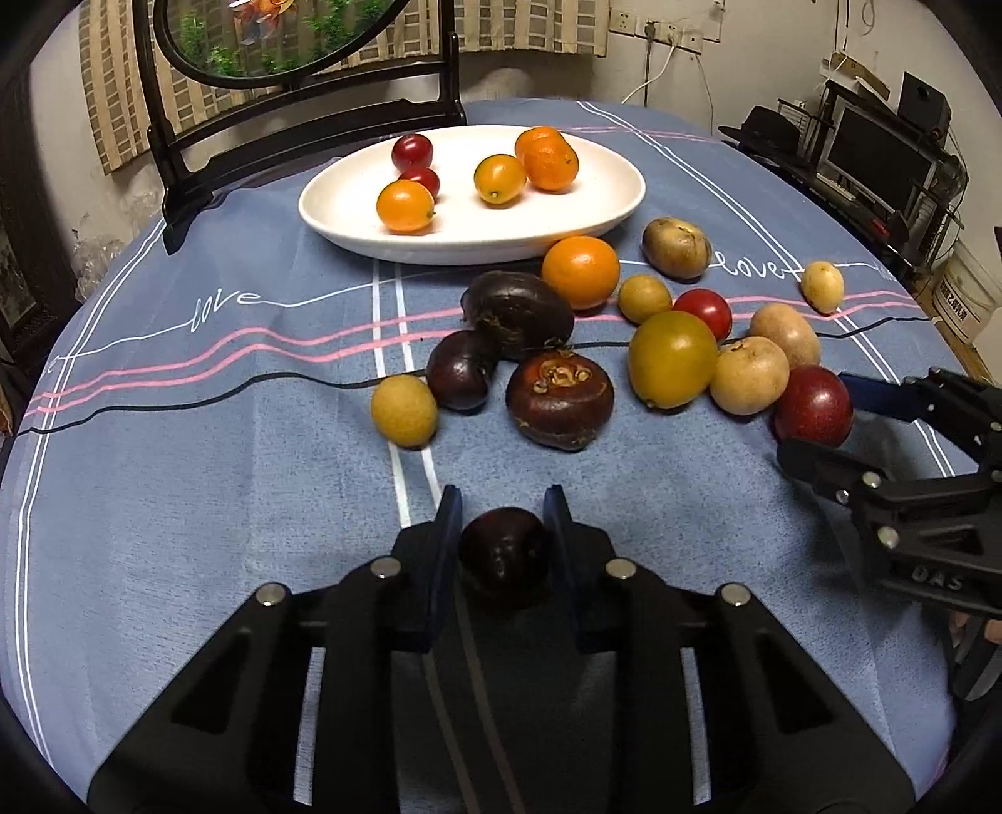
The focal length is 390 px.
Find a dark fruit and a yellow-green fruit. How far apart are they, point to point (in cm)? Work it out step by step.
Dark fruit: at (558, 397), depth ≈ 13.7 cm
Yellow-green fruit: at (405, 411), depth ≈ 13.6 cm
Difference across the image ≈ 5.5 cm
Depth difference = 13.7 − 13.6 = 0.1 cm
Total distance = √(difference across the image² + depth difference²) = √(5.5² + 0.1²) = 5.5 cm
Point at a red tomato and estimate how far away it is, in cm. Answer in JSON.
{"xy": [704, 303], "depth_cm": 16.6}
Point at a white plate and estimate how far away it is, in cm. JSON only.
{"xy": [533, 218], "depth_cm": 24.4}
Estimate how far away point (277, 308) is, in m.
0.195
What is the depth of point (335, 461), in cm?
13.9
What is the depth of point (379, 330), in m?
0.180
